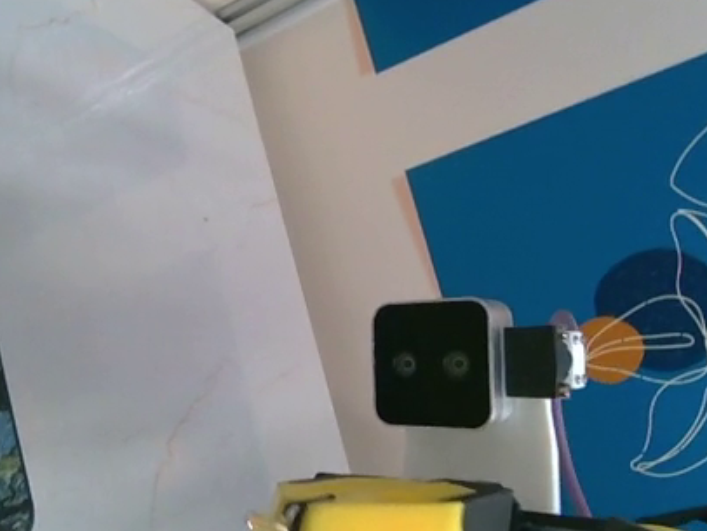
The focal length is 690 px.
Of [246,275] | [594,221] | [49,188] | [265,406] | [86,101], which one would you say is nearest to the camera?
[49,188]

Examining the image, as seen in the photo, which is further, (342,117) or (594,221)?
(342,117)

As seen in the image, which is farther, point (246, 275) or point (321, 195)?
point (321, 195)

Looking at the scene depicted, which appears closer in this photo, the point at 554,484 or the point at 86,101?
the point at 554,484

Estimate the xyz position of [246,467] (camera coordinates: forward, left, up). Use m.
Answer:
(0.504, 0.081, -0.153)

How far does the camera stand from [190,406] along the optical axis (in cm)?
46.6

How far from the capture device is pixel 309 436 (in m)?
0.614

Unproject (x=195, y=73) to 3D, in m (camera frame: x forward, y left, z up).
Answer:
(0.640, 0.148, 0.178)

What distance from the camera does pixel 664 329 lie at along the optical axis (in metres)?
0.633

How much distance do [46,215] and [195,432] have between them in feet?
0.578

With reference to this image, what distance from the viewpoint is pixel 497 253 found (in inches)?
27.20

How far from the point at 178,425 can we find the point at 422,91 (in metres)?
0.447

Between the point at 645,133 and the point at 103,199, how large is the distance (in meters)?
0.483

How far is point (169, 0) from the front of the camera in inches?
25.13

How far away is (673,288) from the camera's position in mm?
634

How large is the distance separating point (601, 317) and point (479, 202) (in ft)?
0.524

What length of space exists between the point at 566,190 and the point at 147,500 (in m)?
0.478

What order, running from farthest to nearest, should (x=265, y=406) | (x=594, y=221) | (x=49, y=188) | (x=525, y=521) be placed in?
1. (x=594, y=221)
2. (x=265, y=406)
3. (x=49, y=188)
4. (x=525, y=521)

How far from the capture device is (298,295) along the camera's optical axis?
2.273 ft

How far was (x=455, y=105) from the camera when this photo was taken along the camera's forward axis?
2.358 ft

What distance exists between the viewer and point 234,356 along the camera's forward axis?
54.1 cm

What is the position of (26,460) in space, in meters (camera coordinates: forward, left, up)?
(0.325, 0.164, -0.098)

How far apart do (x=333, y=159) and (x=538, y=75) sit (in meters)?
0.223
